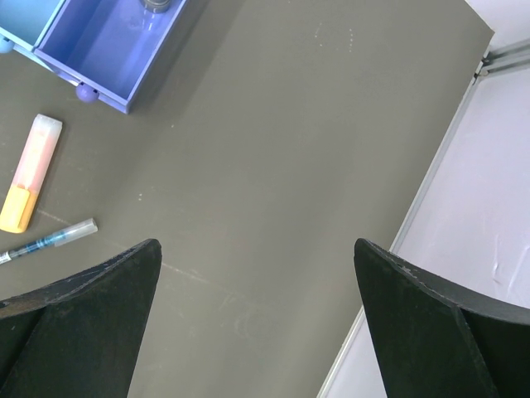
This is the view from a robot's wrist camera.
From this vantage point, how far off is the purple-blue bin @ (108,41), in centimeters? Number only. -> 32.8
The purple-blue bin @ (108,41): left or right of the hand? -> left
